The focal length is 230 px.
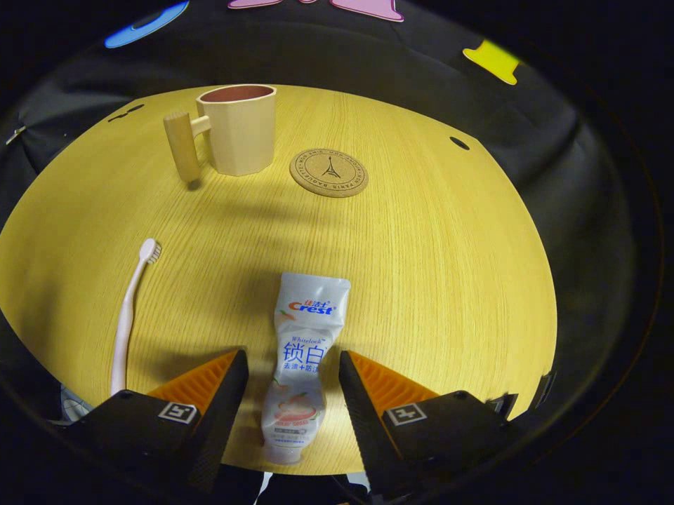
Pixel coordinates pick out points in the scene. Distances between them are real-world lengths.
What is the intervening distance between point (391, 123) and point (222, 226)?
40.3 centimetres

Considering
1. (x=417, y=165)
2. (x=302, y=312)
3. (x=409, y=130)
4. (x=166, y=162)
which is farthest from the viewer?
(x=409, y=130)

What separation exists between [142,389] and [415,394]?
0.184 metres

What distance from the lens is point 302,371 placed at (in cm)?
11.6

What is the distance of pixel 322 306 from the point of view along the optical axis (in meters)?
0.141

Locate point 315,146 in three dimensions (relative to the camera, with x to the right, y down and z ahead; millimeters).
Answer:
(-22, -161, 270)

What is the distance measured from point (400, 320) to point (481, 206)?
0.259 m

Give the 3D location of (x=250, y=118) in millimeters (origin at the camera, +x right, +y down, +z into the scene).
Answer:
(-70, -138, 157)

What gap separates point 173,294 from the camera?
0.135 m

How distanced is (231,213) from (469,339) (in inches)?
10.28

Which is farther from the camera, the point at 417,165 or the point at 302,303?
the point at 417,165

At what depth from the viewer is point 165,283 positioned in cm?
13.7

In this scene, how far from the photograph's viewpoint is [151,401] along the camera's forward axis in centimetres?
4.8

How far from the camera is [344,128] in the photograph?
31.9 centimetres

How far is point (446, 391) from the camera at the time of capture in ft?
0.469

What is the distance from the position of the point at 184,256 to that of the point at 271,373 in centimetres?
12.5

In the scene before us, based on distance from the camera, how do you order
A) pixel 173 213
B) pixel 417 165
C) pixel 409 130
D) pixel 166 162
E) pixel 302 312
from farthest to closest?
pixel 409 130 > pixel 417 165 > pixel 166 162 > pixel 173 213 > pixel 302 312

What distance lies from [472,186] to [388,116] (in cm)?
25.0

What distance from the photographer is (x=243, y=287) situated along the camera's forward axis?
15.3 cm

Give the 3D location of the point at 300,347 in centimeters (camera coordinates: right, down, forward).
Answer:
(-2.0, 6.5, 12.3)

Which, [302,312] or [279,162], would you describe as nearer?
[302,312]

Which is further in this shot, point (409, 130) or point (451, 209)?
point (409, 130)

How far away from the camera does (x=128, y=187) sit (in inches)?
6.78
